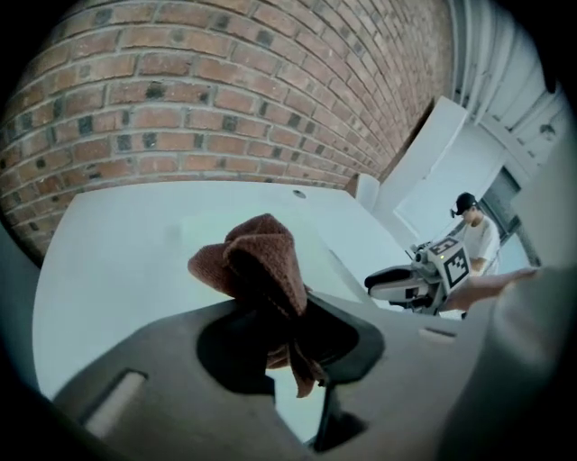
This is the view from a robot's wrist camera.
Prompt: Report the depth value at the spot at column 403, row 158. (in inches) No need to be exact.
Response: 35 in

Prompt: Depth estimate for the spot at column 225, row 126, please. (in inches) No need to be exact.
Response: 11 in

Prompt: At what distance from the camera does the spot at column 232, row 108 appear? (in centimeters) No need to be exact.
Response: 26 cm

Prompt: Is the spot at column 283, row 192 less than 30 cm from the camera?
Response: no

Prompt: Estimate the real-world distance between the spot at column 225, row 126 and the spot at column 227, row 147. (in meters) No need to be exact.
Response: 0.06 m

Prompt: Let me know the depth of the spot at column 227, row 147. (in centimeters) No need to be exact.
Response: 34 cm

